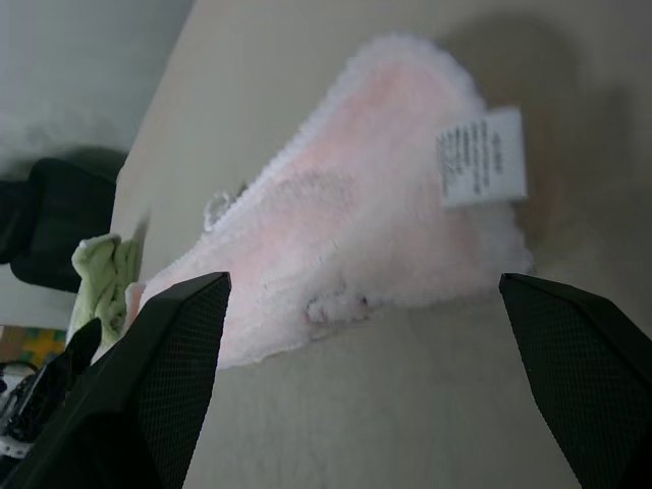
(1) Where in the image can you see the white label?
Solution: (482, 155)
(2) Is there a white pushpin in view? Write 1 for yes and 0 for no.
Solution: 0
